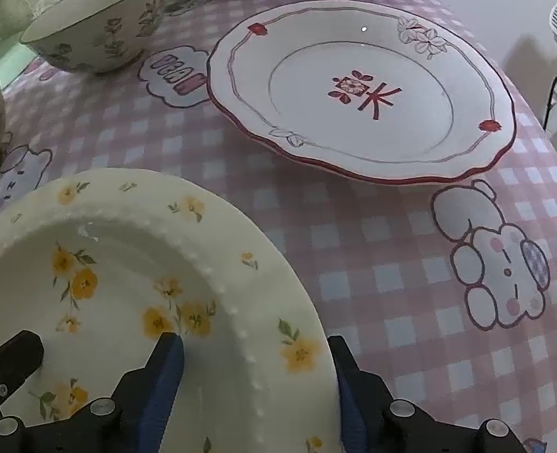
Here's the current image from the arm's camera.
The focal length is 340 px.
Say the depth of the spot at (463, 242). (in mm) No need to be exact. 145mm
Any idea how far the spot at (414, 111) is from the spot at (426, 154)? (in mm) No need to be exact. 37mm
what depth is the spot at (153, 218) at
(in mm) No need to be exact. 121mm
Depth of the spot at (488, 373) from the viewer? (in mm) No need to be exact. 114mm
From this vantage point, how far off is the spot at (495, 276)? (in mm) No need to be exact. 135mm
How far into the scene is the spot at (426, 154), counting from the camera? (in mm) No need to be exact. 163mm
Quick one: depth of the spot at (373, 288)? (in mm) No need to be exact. 136mm
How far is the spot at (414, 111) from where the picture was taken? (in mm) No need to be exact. 182mm
